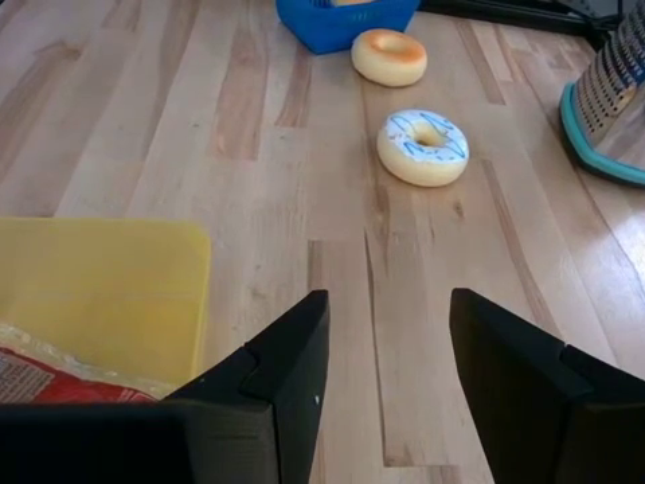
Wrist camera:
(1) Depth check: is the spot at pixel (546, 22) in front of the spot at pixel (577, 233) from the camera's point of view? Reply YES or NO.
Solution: NO
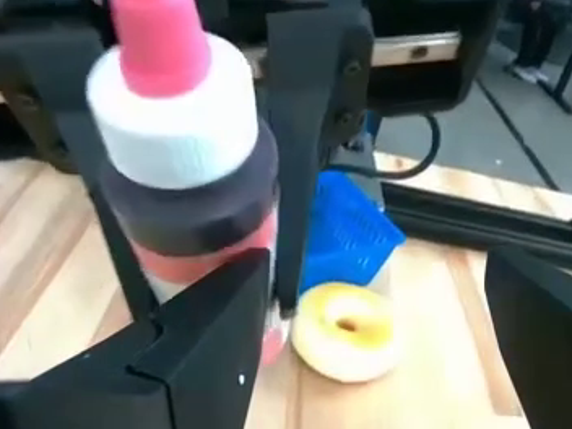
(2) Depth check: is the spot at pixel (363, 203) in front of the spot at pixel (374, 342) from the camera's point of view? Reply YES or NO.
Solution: NO
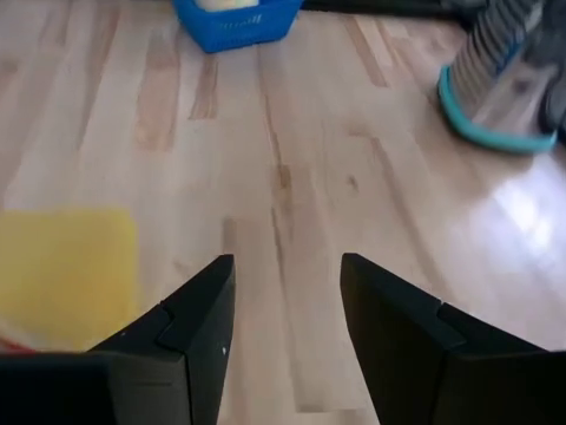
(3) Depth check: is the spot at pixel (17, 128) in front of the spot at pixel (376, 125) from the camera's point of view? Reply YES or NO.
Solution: YES
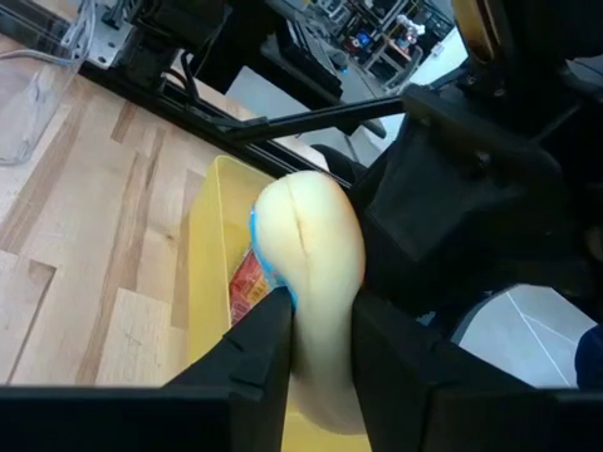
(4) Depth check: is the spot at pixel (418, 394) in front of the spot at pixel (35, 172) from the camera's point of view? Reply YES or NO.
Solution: YES
